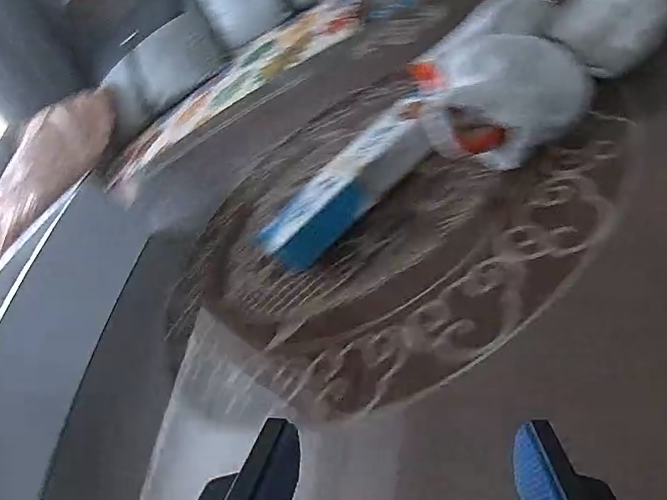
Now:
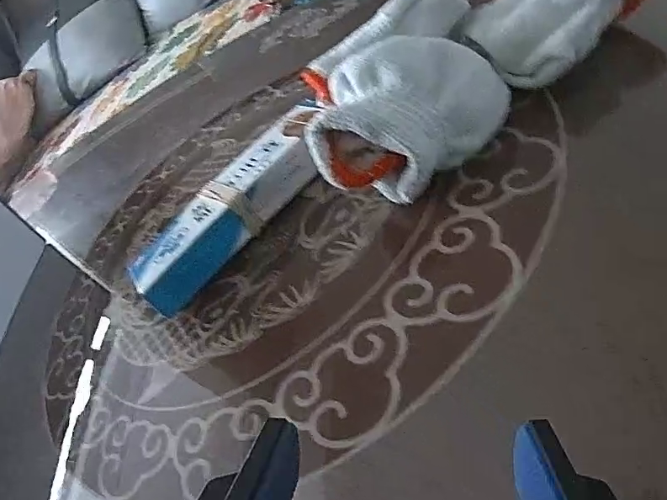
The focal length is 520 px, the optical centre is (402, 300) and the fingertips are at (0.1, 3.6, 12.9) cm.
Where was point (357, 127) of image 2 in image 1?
[475, 103]
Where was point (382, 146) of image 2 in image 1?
[494, 120]
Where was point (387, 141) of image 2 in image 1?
[495, 117]
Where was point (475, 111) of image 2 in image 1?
[565, 94]
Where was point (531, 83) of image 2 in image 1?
[607, 73]
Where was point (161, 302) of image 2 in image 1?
[292, 260]
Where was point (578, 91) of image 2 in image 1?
[645, 80]
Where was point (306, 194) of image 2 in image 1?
[419, 170]
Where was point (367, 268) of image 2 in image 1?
[478, 223]
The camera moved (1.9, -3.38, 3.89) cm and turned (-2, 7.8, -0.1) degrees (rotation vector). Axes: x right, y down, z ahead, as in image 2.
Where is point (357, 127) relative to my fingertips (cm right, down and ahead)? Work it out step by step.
Same point in image 1: (475, 103)
Lens distortion: too large to triangulate
Estimated depth ~ 19.6 cm
Right of the camera ~ -1.8 cm
Down from the camera ~ -6.8 cm
Offset = (right, down, depth) - fingertips = (-1.8, -6.8, 19.6) - (0.1, 3.6, 12.9) = (-1.9, -10.4, 6.7) cm
Between the fingers? no
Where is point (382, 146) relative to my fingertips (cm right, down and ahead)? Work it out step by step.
Same point in image 1: (494, 120)
Lens distortion: too large to triangulate
Estimated depth ~ 20.9 cm
Right of the camera = (x - centre x) * depth / focal length = (382 - 402) * 20.9 / 520 = -0.8 cm
Down from the camera = (y - centre y) * depth / focal length = (146 - 300) * 20.9 / 520 = -6.2 cm
Offset = (right, down, depth) - fingertips = (-0.8, -6.2, 20.9) - (0.1, 3.6, 12.9) = (-0.9, -9.8, 8.0) cm
Between the fingers? no
